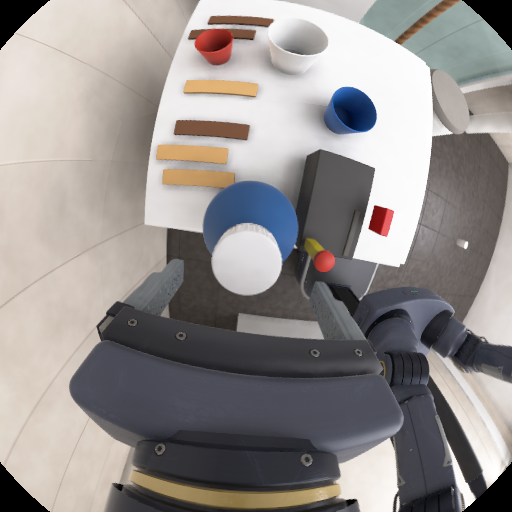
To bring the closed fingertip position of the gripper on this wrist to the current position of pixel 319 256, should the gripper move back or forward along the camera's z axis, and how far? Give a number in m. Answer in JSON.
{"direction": "forward", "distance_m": 0.062}

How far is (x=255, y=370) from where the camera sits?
2.23 inches

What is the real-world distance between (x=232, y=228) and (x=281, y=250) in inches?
2.38

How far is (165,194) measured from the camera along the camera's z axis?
1.133 feet

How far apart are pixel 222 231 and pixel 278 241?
0.045 m

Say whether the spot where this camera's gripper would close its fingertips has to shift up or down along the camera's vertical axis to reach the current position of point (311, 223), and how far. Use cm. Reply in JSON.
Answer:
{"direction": "up", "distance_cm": 7.0}

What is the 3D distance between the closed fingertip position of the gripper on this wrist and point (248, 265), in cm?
4.9

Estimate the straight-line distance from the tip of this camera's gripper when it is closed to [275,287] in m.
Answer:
1.250

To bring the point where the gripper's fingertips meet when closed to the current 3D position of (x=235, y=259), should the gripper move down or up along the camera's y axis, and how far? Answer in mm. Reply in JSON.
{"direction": "up", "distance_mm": 19}

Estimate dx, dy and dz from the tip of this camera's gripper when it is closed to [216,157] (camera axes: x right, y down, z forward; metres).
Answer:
(-0.064, -0.196, 0.154)

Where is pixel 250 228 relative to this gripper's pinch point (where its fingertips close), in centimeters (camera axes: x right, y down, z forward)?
(0.3, -3.8, -4.6)

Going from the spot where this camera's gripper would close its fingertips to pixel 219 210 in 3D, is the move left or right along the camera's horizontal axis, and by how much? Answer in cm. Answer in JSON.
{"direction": "left", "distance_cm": 2.5}

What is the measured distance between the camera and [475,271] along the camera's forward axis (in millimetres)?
1389

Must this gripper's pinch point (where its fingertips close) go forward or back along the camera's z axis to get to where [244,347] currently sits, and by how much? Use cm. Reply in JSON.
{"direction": "back", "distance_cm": 9.6}

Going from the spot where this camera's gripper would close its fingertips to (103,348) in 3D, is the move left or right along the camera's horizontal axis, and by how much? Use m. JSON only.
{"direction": "left", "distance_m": 0.044}

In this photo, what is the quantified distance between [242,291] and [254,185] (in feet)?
0.333

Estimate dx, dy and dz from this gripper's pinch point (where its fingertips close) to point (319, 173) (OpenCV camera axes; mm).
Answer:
(98, -141, 99)

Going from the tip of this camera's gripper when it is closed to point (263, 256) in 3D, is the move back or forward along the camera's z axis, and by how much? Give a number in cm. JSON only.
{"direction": "back", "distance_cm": 4.9}

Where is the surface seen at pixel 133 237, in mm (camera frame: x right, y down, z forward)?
(-584, -88, 818)

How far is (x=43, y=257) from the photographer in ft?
1.009
